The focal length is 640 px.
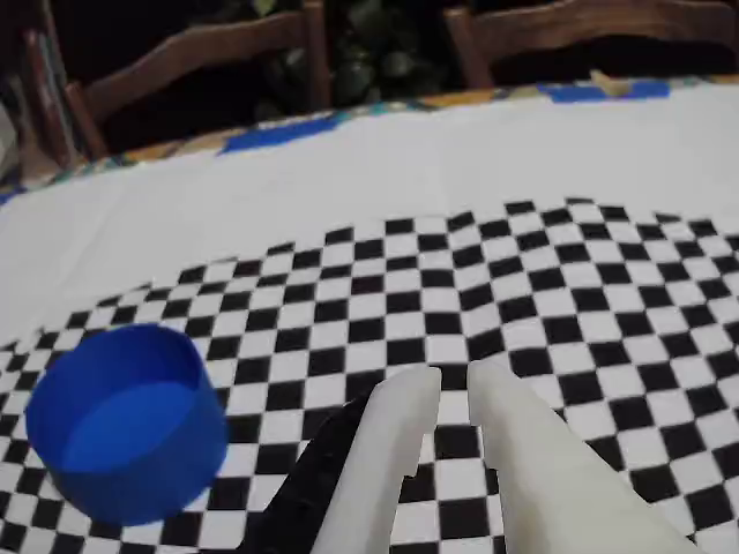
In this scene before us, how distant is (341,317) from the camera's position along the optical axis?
345 mm

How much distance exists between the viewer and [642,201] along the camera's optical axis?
0.409m

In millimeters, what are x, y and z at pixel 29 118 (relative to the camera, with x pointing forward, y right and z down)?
(1160, -895, -358)

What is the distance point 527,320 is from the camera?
0.322 meters

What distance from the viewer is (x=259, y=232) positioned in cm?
44.0

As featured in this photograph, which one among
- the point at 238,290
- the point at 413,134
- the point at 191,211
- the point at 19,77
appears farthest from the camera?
the point at 19,77

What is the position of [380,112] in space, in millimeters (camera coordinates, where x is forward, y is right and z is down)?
(593, -33, -153)

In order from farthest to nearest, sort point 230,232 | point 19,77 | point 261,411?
point 19,77
point 230,232
point 261,411

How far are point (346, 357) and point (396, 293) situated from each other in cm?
5.5

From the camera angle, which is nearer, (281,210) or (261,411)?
(261,411)

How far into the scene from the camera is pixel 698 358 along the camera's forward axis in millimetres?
286

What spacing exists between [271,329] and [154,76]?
555mm

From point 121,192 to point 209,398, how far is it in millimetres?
364

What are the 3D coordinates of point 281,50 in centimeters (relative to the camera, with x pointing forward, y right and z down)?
(93.6, -21.3, -35.4)

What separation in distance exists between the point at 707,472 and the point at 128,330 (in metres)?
0.286

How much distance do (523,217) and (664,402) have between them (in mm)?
171

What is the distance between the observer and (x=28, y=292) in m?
0.416

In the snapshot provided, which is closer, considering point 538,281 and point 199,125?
point 538,281

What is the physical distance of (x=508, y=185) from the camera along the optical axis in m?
0.442

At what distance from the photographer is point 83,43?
1032 mm

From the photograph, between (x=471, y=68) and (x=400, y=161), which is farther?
(x=471, y=68)

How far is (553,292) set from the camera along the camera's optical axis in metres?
0.337

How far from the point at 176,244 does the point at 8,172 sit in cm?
103.6
